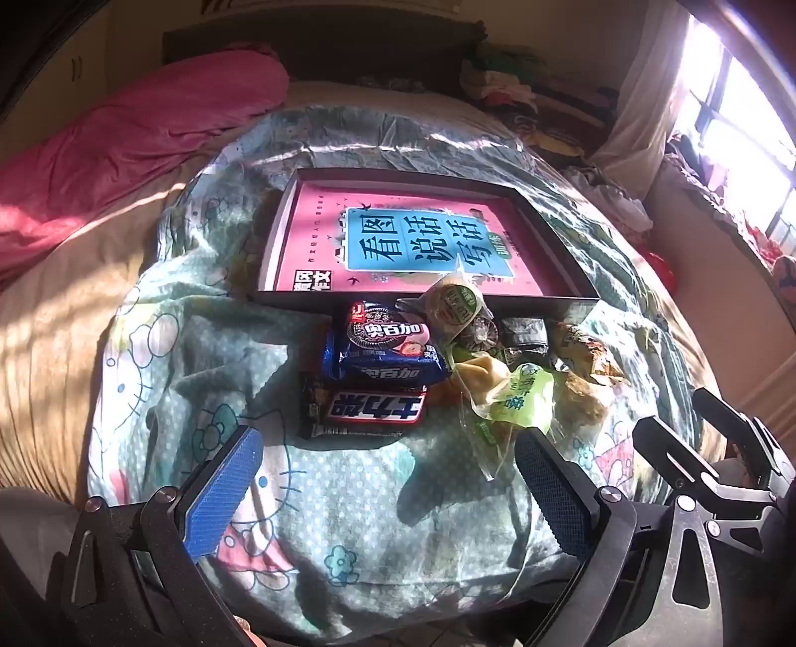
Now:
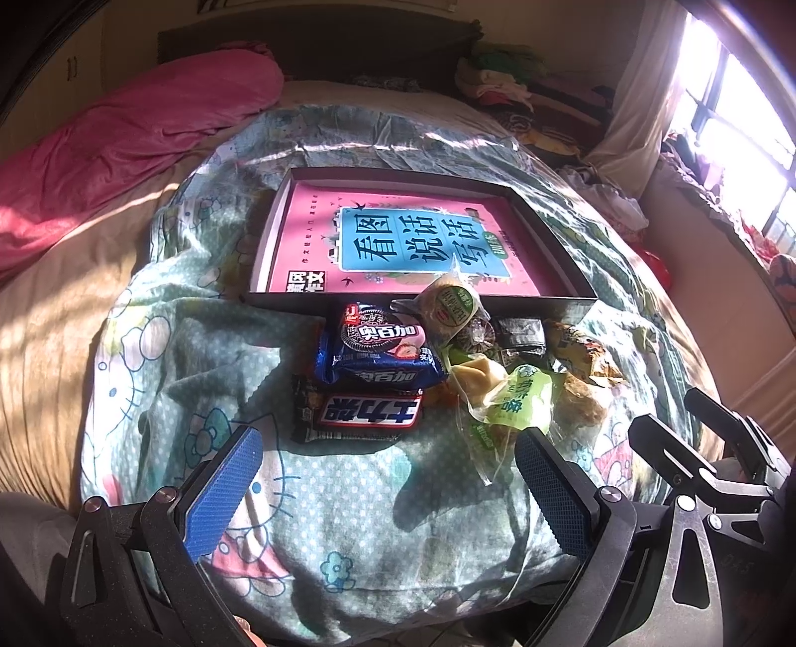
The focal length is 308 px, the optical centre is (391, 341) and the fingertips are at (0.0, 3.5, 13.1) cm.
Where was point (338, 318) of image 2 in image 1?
[344, 316]
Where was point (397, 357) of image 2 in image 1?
[402, 354]
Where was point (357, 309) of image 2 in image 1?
[363, 307]
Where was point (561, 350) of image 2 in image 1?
[564, 349]
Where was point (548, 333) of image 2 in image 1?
[551, 333]
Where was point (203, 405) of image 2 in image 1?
[211, 401]
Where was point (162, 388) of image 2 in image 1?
[170, 385]
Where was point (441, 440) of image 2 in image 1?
[444, 437]
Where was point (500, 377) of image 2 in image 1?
[503, 375]
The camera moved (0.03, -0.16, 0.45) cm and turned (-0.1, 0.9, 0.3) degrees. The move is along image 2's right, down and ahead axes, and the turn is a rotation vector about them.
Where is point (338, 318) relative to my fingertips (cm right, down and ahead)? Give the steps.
Match in image 1: (344, 316)
Lens distortion: small
With the camera's turn undone = (344, 316) rotated by (0.1, -0.9, -0.3) degrees = (339, 316)
Parallax in y = 316 - 318 = -2 px, too small to triangulate
Estimated depth ≈ 19.0 cm
Right of the camera = (x - centre x) · depth / focal length = (338 - 391) · 19.0 / 308 = -3.3 cm
Down from the camera = (y - centre y) · depth / focal length = (318 - 341) · 19.0 / 308 = -1.4 cm
From the fingertips = (right, down, depth) - fingertips = (-3.3, -1.4, 19.0) - (0.0, 3.5, 13.1) = (-3.3, -4.9, 5.9) cm
Would closing now pinch that exact spot? no
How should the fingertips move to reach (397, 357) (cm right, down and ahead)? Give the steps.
Match in image 1: (402, 354)
Lens distortion: small
With the camera's turn undone = (402, 354) rotated by (0.1, -0.9, -0.3) degrees = (397, 353)
Parallax in y = 353 - 357 = -4 px, too small to triangulate
Estimated depth ≈ 16.6 cm
Right of the camera = (x - centre x) · depth / focal length = (397 - 391) · 16.6 / 308 = 0.3 cm
Down from the camera = (y - centre y) · depth / focal length = (357 - 341) · 16.6 / 308 = 0.9 cm
From the fingertips = (right, down, depth) - fingertips = (0.3, 0.9, 16.6) - (0.0, 3.5, 13.1) = (0.3, -2.6, 3.5) cm
Would closing now pinch that exact spot? no
